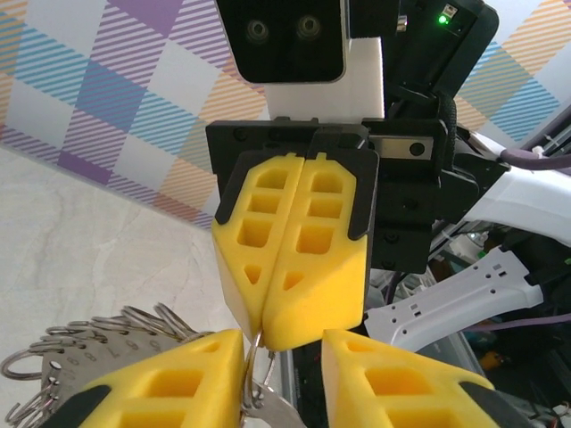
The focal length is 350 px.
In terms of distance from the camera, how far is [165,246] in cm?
56.8

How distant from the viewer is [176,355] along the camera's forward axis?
0.075 metres

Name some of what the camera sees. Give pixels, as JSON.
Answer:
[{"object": "pinched ring", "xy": [259, 352]}]

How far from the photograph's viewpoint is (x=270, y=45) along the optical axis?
12.2 cm

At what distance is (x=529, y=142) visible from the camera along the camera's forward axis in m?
0.647

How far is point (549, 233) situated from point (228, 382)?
34.8 centimetres

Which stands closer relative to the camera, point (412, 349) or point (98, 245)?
point (412, 349)

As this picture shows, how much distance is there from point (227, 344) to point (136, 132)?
591mm

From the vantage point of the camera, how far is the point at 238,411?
0.281 ft

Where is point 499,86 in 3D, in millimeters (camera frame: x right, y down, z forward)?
(369, -217, 585)

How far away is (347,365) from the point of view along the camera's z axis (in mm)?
71

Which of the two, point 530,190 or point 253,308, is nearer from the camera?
point 253,308

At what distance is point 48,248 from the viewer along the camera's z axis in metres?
0.450

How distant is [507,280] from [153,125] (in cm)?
55.5

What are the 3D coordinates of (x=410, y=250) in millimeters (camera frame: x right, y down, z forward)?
(58, 16, 156)

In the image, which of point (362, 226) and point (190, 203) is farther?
point (190, 203)

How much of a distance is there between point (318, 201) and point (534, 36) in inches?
24.95

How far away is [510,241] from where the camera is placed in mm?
399
